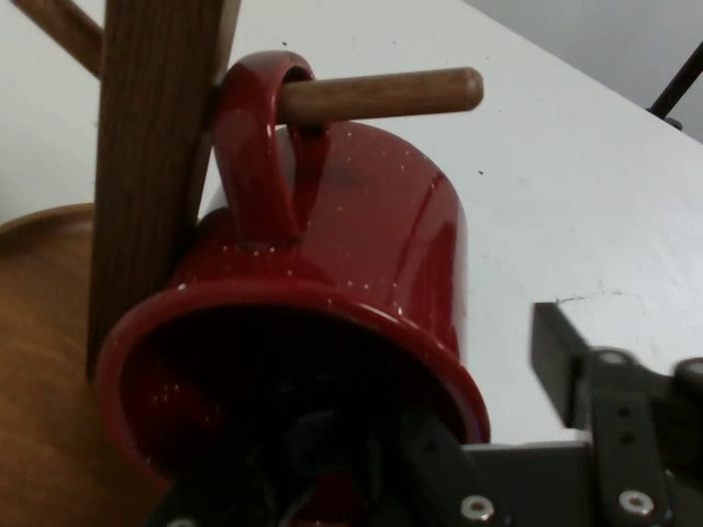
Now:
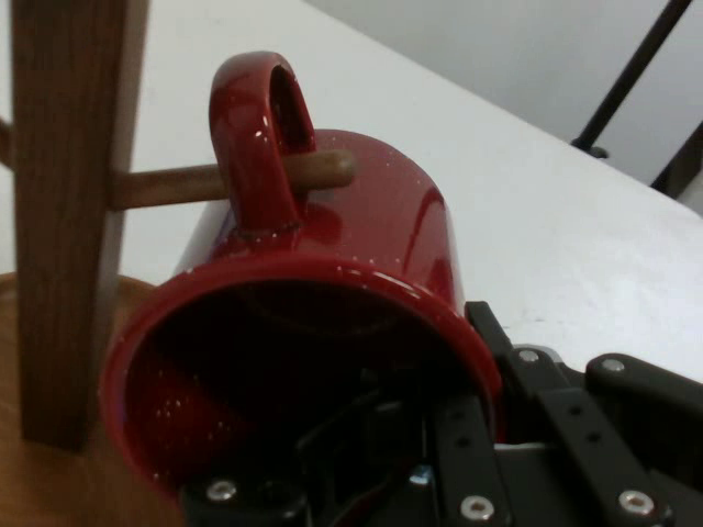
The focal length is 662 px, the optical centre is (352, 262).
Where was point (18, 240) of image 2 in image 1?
[102, 157]
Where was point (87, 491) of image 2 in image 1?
hidden
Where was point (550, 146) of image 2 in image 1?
[628, 112]
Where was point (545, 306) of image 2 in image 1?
[622, 279]
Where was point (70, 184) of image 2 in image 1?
[165, 93]
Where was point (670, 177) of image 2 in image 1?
out of view
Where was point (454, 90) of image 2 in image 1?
[528, 48]
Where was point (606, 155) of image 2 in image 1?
[680, 126]
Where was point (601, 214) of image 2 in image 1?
[681, 186]
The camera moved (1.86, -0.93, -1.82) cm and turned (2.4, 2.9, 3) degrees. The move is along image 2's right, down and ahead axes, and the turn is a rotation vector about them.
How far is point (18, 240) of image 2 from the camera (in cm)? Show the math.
In image 1: (102, 157)
Lens distortion: small
Without the rotation = (102, 157) rotated by (-2.4, -2.9, -3) degrees = (60, 198)
Shift in x = 60 - 18 = 42 px
Pixels from centre = 60 - 352 = -292 px
Depth = (focal length · move right - pixels from centre · move ahead) / shift = (662 · 1.86 - (-292) · (-1.82)) / 42 = (1231.32 - 531.44) / 42 = 699.88 / 42 = 16.7 cm
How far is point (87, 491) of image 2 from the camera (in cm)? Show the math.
In image 1: hidden, so can't triangulate
Depth by eye ≈ 24.2 cm
